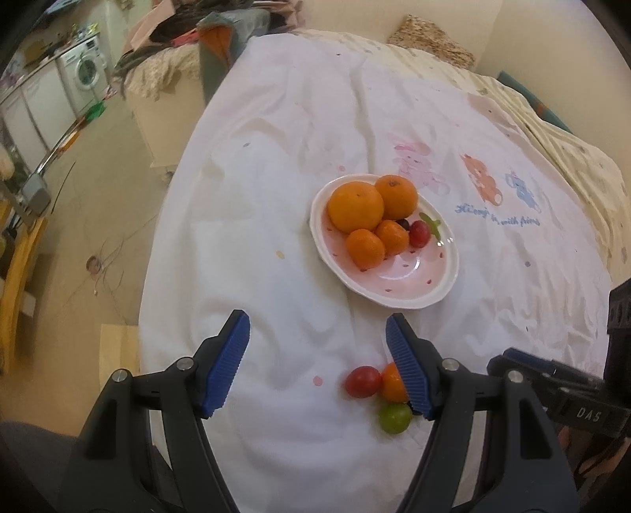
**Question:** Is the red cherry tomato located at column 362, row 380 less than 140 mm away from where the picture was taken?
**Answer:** no

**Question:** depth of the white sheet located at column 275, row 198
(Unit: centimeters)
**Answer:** 27.7 cm

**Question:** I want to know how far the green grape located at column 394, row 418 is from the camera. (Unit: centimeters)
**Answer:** 17.4 cm

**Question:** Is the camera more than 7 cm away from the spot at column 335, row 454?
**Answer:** yes

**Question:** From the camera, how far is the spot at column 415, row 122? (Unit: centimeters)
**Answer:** 45.6 cm

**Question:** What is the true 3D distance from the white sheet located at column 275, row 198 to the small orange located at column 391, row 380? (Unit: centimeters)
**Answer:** 22.9 cm

